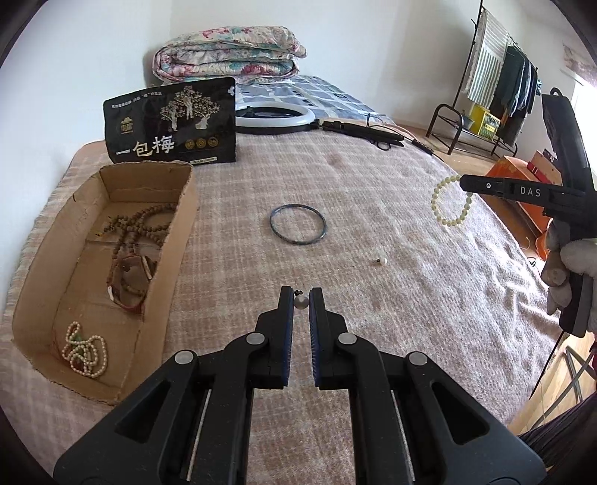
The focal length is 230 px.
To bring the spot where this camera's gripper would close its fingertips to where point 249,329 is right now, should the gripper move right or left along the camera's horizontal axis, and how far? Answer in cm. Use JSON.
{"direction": "left", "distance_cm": 4.3}

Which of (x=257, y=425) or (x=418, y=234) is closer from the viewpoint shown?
(x=257, y=425)

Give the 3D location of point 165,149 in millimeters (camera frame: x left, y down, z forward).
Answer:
(220, -140, 313)

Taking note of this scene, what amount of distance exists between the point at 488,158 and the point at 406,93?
131.6cm

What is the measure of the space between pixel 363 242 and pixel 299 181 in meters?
0.14

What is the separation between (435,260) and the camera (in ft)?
0.89

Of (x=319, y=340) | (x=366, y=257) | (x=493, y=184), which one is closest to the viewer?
(x=319, y=340)

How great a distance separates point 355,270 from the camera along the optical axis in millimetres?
246

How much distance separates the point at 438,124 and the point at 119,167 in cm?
247.5

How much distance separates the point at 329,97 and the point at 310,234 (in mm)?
883

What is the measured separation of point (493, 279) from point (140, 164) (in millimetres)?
529

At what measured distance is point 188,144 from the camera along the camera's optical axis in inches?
12.59

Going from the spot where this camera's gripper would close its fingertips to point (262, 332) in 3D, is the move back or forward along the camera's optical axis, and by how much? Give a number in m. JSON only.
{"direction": "back", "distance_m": 0.047}

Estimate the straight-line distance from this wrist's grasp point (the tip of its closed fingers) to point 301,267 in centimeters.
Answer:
10.9

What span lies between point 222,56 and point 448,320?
1212mm

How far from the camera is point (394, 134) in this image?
1.688 ft

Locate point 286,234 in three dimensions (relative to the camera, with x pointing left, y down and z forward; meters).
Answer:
(0.015, -0.001, 0.270)

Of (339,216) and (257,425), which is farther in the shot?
(339,216)

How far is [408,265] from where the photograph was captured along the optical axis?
0.26m

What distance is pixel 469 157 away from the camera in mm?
1652

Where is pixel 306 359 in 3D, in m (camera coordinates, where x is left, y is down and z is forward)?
(-0.006, 0.106, 0.176)

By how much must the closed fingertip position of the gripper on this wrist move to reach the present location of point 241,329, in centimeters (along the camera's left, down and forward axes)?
(5.1, 4.8, 5.6)

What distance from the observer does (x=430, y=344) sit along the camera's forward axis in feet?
0.62

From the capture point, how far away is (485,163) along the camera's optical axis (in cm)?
167.8

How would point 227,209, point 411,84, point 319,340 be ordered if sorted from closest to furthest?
point 319,340 → point 227,209 → point 411,84

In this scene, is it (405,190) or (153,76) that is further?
(153,76)

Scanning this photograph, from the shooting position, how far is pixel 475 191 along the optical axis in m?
0.19
